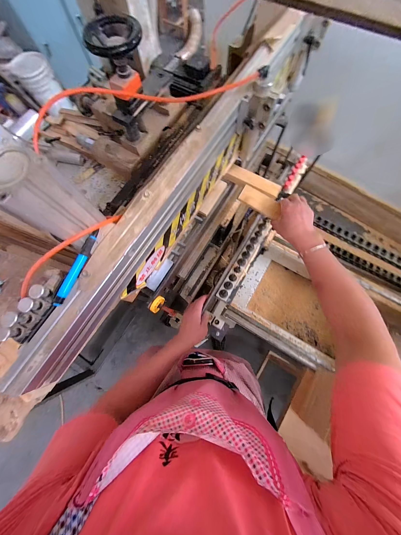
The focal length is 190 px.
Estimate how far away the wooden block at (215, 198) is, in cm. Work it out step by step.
Edges: (223, 181), (201, 215)
True size across the view ≈ 12.8 cm
Apparent size = √((223 - 201)² + (215 - 181)²) = 40 px
Depth = focal length · true size / apparent size = 190 · 12.8 / 40 = 60.8 cm
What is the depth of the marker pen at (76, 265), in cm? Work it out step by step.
Edges: (98, 229), (54, 306)
True size across the view ≈ 13.2 cm
Apparent size = √((98 - 54)² + (306 - 229)²) = 89 px
Depth = focal length · true size / apparent size = 190 · 13.2 / 89 = 28.2 cm
